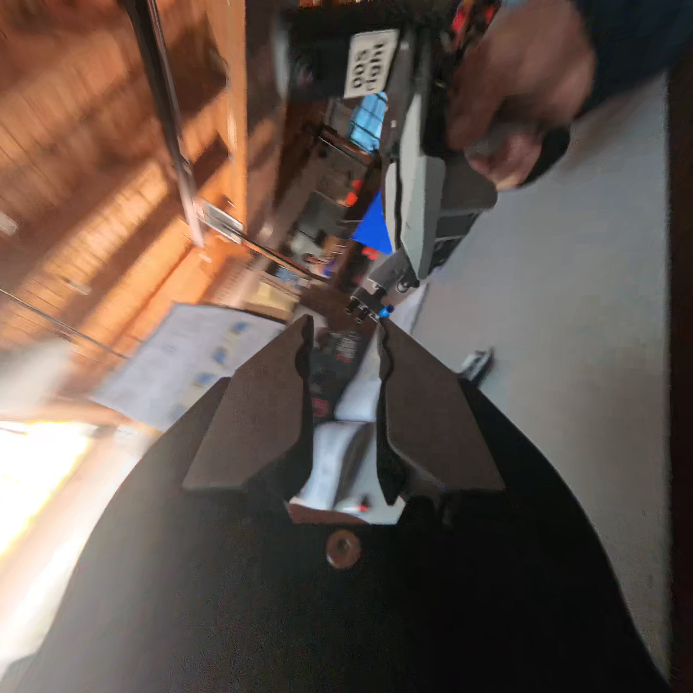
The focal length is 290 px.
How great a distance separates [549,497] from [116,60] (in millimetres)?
4319

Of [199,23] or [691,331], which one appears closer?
[691,331]

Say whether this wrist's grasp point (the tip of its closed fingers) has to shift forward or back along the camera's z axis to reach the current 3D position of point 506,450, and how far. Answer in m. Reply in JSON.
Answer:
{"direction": "back", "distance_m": 0.081}

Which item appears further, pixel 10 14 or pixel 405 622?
pixel 10 14

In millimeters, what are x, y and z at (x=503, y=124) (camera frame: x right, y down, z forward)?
(101, -143, 187)

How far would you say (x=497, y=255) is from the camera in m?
0.258

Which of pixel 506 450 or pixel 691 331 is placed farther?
pixel 691 331

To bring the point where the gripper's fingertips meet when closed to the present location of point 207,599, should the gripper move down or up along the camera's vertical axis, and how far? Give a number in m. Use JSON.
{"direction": "down", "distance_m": 0.053}

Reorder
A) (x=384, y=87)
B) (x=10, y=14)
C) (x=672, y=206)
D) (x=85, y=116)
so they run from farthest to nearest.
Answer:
(x=85, y=116)
(x=10, y=14)
(x=384, y=87)
(x=672, y=206)

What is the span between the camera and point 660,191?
0.145 metres

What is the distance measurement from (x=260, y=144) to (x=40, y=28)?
297.3 centimetres

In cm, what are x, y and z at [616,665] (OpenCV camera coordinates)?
(3.8, 4.5, 4.1)

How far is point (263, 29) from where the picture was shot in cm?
356.6

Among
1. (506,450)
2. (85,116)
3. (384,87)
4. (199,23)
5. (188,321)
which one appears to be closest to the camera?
(506,450)

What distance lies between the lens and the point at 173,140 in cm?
331.1

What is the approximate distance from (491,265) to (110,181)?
170.51 inches

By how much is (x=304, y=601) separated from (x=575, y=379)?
0.151m

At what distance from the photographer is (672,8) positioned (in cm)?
15.9

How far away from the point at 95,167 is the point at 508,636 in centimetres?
446.3

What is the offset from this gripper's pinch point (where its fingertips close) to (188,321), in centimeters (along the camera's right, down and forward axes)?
(-37.5, -4.6, 54.0)

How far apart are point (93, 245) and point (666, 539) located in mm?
4914

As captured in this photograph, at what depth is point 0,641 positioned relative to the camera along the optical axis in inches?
165.19

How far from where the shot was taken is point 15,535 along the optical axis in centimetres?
458.1

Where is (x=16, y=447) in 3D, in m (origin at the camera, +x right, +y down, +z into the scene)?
(-5.267, 1.610, 4.640)

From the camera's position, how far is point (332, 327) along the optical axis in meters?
0.480

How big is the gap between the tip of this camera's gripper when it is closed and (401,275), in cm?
4.7

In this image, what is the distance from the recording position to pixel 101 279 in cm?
402.7
